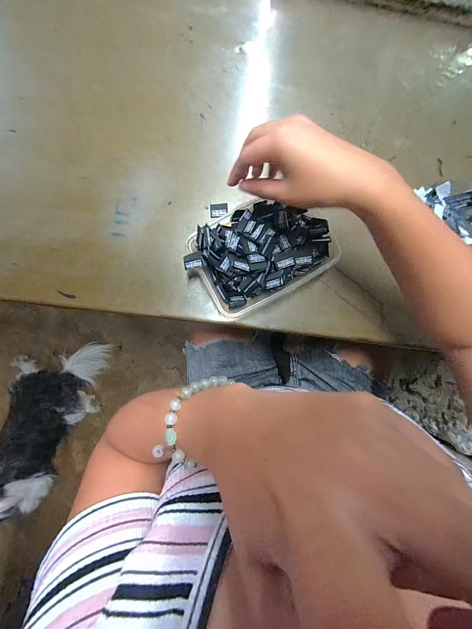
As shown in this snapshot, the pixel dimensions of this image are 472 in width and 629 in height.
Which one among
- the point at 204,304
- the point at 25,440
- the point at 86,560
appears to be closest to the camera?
the point at 86,560

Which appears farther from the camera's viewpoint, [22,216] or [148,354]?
[148,354]

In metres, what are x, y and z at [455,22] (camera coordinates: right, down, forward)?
(0.320, -0.426, 0.362)

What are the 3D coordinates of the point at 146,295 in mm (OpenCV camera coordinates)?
(-119, -25, 332)

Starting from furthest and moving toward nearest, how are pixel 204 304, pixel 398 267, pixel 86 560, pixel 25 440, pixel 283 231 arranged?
pixel 25 440, pixel 204 304, pixel 283 231, pixel 398 267, pixel 86 560

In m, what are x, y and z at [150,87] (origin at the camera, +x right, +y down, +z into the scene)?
(-0.121, -0.321, 0.352)

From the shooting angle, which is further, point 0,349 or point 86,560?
point 0,349

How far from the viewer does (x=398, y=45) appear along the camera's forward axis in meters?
0.35

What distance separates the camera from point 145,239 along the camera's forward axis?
13.30 inches

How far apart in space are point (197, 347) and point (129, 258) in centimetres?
23.6

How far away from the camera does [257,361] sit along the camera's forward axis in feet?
1.60

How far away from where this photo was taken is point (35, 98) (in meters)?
0.34

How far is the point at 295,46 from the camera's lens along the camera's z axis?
13.82 inches

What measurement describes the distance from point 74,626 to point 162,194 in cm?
39.8

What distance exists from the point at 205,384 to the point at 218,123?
1.186 ft

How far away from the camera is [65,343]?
40.93 inches

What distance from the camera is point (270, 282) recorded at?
31.0 centimetres

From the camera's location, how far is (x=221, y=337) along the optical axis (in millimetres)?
497

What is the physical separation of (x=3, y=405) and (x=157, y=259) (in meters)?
1.21

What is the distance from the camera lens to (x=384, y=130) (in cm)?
35.9

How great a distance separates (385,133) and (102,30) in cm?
42.8

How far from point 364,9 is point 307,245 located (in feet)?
1.20

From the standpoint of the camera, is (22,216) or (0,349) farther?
(0,349)
